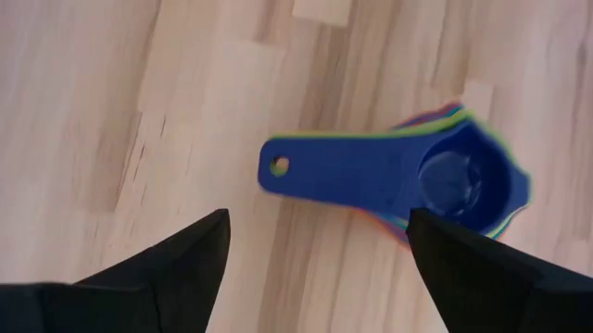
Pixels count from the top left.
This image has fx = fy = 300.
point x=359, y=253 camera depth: 21.4 centimeters
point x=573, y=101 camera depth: 23.0 centimeters
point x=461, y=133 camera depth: 14.9 centimeters
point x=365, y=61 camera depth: 22.1 centimeters
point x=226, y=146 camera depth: 21.1 centimeters
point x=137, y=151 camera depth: 20.6 centimeters
